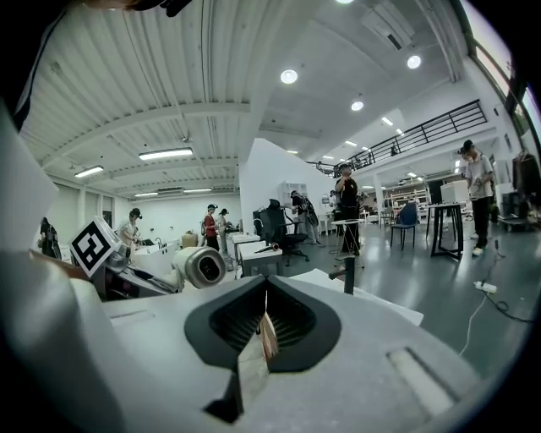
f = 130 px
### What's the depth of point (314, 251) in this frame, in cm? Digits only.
251.5

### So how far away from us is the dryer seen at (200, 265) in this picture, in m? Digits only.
0.182

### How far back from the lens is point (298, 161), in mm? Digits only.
4382

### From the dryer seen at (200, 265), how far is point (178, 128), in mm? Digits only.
2703

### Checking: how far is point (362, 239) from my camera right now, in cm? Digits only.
274.6

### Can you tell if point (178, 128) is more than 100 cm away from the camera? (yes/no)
Yes.

